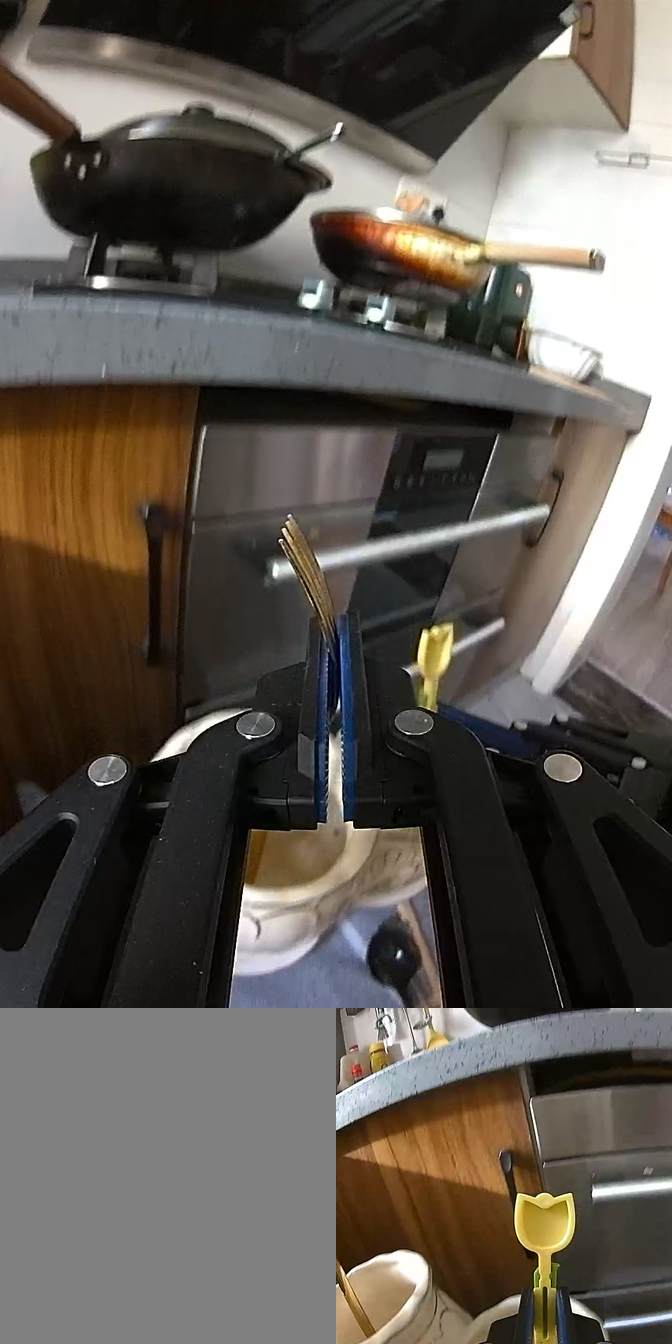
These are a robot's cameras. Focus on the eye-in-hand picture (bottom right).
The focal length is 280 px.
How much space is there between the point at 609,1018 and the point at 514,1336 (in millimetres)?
272

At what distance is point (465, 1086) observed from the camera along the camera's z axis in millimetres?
310

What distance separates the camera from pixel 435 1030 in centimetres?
81.4

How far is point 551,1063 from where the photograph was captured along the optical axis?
1.074ft

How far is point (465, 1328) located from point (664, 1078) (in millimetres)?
337

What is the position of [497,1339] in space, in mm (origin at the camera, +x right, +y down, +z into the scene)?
(-4, 53, 80)

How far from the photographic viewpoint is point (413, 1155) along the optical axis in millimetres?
355

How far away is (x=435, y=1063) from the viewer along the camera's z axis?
0.278 meters

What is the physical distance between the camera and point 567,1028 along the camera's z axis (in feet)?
0.790

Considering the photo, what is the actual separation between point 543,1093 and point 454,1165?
138 millimetres

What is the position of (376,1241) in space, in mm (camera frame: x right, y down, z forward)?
(-218, 100, 426)

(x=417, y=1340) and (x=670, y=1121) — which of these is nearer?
(x=417, y=1340)

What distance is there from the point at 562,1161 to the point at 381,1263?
22.8 cm

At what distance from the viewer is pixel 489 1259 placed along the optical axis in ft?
1.289

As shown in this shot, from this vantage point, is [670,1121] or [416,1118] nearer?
[670,1121]

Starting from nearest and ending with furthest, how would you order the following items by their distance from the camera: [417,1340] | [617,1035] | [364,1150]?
[417,1340] < [617,1035] < [364,1150]

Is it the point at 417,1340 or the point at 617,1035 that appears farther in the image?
the point at 617,1035

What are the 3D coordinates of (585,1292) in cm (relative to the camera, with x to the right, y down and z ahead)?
(12.3, 17.6, 38.4)

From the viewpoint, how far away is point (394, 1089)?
297mm

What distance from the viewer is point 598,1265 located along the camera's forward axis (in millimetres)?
363

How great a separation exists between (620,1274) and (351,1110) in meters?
0.434

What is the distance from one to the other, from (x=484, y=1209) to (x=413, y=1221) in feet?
0.376

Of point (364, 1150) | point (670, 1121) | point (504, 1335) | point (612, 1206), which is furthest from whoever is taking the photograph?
point (364, 1150)
